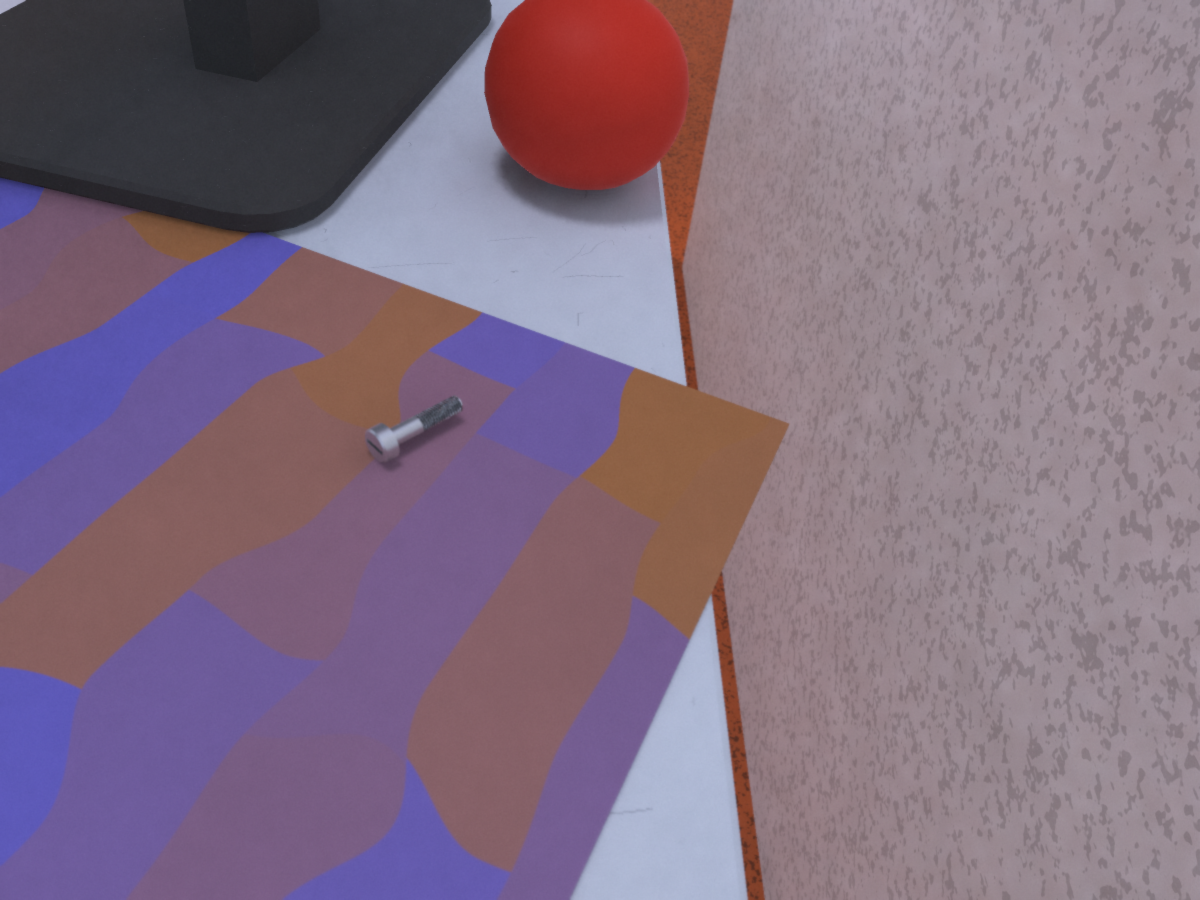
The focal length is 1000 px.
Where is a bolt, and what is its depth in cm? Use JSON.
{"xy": [391, 438], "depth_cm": 25.2}
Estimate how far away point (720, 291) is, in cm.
139.8
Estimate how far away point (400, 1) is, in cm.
44.5
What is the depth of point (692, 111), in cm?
219.6
